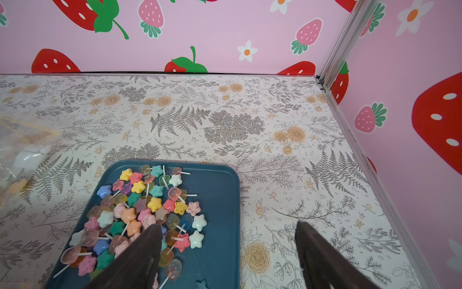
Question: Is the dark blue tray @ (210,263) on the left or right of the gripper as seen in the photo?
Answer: left

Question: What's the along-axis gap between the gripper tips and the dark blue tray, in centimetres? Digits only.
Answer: 8.3

